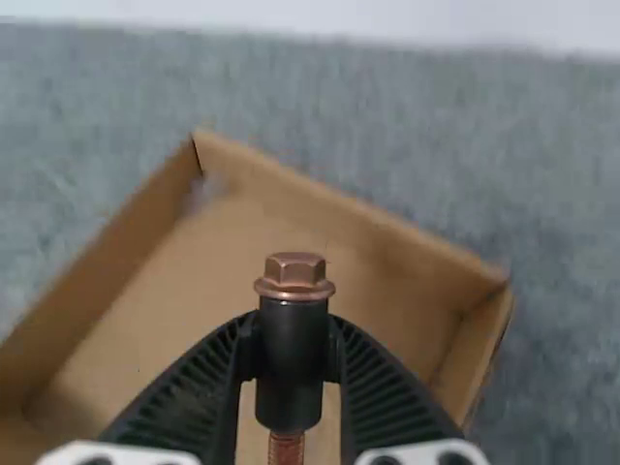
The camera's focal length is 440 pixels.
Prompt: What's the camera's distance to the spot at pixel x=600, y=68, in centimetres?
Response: 30.2cm

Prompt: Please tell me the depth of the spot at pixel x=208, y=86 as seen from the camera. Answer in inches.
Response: 10.7in

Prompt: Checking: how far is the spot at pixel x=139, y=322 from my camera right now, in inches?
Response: 8.2in

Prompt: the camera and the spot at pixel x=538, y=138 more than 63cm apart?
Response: No

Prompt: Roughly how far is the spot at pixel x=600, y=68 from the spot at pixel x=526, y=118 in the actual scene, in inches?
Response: 3.0in

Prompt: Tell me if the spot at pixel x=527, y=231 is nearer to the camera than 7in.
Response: No

